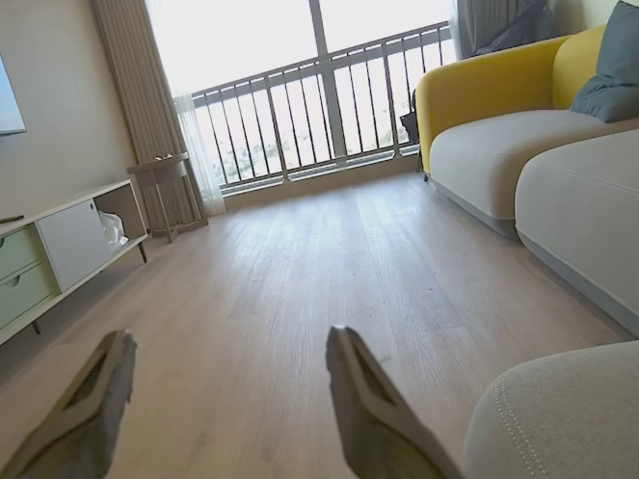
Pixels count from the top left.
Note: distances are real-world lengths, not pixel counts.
How distant is point <561, 68> from point <54, 189>?
The distance is about 2.50 m.
How distant is point <282, 431> from point <137, 39>?
The distance is about 3.04 m.
How distant is point <170, 354> from point <154, 76>?
The distance is about 2.44 m.
Of point <561, 68> and point <261, 268>, which one is farther from the camera?
The more distant is point <561, 68>.
How do point <154, 76> and point <54, 189> compare, which is closer to the camera?
It looks like point <54, 189> is nearer.
is point <282, 431> nearer to camera compared to point <137, 39>
True or false?
True
Quick one: depth of point <170, 354>?
1.42 m, roughly.
